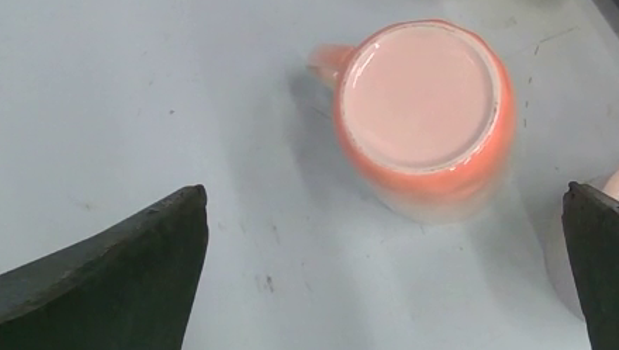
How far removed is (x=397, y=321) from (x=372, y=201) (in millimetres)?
67

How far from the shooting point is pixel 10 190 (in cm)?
42.0

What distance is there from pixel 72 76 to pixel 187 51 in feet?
0.273

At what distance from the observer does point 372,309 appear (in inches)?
13.16

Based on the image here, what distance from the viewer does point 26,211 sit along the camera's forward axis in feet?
1.354

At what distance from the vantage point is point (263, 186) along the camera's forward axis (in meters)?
0.369

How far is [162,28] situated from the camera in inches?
16.38

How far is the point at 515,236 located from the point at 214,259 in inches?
6.79

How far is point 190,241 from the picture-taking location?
143 millimetres

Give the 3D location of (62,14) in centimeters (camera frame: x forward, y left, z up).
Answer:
(44.3, 17.2, 11.4)

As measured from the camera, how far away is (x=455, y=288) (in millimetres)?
324

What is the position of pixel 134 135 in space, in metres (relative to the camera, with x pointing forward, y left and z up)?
(0.403, 0.110, 0.026)

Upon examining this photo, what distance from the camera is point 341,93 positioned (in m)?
0.271

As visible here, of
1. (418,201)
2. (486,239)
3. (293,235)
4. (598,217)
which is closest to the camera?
(598,217)

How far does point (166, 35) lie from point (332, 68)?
15.4cm

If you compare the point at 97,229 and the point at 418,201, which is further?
the point at 97,229

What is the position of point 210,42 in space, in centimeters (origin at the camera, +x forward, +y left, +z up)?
(40.3, 6.4, 8.7)

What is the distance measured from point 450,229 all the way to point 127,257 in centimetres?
24.6

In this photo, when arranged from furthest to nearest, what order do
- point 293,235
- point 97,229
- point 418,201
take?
point 97,229 → point 293,235 → point 418,201

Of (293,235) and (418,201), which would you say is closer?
(418,201)

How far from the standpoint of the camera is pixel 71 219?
402 millimetres

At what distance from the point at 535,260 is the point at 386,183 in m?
0.108

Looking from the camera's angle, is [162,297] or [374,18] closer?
[162,297]
